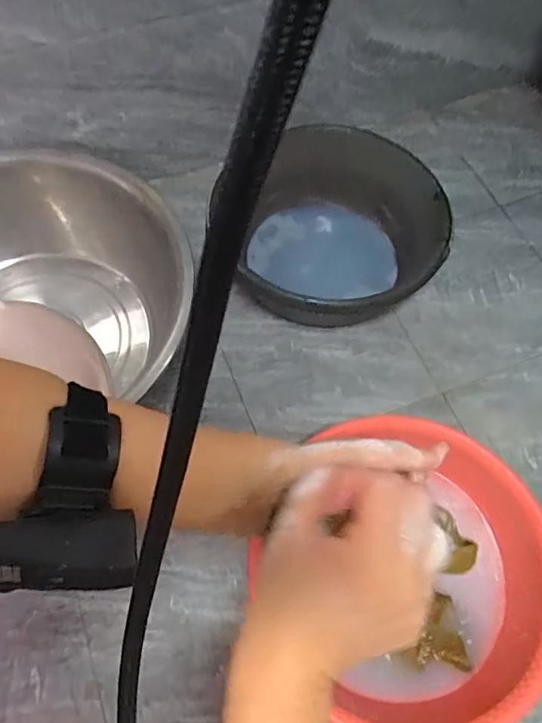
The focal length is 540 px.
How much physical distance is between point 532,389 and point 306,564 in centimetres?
79.6

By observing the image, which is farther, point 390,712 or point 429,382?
point 429,382

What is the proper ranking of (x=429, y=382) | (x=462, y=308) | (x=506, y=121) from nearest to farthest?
(x=429, y=382), (x=462, y=308), (x=506, y=121)

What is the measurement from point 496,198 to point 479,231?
9.7cm

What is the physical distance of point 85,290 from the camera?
103.6 cm

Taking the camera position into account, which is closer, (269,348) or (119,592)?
(119,592)

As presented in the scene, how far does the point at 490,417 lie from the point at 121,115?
0.935 meters

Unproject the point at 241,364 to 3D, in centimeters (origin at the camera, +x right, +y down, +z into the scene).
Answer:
(-5.1, 0.5, 91.9)

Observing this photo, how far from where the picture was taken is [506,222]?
3.620 ft

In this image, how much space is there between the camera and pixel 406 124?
1.311 metres

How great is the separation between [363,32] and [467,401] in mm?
789

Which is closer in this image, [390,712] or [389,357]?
[390,712]

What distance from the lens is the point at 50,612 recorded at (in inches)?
29.29

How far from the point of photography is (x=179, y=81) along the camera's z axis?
1.141 m

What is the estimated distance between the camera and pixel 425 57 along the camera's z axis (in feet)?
4.059

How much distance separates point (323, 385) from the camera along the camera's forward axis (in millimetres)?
875

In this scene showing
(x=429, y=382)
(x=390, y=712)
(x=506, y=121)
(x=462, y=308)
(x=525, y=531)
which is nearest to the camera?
(x=390, y=712)

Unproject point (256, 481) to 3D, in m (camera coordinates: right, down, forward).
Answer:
(-0.008, 0.069, 0.310)

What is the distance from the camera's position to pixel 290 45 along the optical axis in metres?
1.106

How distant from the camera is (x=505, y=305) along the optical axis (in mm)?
1005

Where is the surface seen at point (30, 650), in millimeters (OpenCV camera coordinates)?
(-323, 388, 722)

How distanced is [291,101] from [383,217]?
1.421ft

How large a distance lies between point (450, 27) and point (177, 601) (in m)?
1.263
